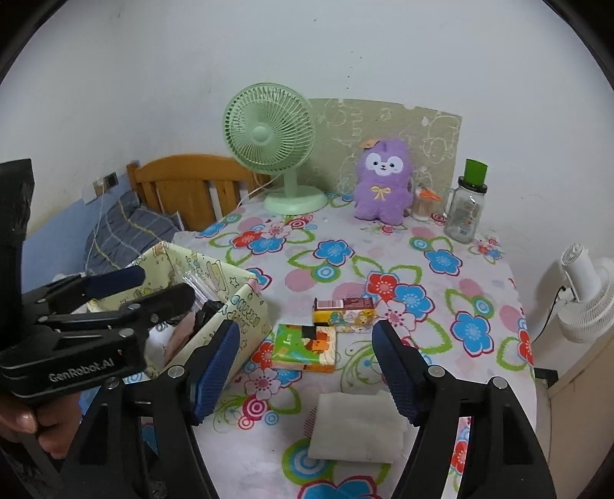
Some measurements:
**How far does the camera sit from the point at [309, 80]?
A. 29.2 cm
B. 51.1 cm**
B.

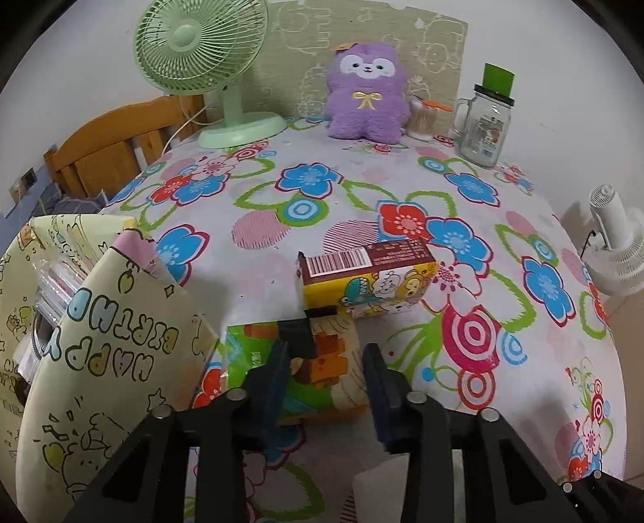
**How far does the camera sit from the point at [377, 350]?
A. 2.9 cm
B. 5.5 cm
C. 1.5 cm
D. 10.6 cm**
D.

